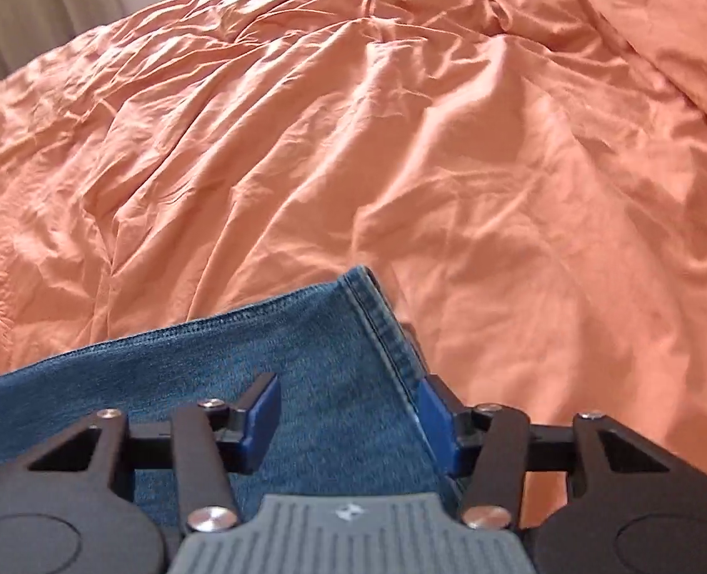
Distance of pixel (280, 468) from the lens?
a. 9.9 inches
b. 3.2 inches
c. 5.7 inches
a
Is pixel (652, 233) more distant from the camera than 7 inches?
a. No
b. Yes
b
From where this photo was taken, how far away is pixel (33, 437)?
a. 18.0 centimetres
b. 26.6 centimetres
b
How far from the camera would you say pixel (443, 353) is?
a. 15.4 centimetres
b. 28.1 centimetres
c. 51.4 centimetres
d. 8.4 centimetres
b
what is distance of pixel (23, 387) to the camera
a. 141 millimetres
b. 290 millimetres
b
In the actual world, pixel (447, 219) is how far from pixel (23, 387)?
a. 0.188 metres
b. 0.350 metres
b
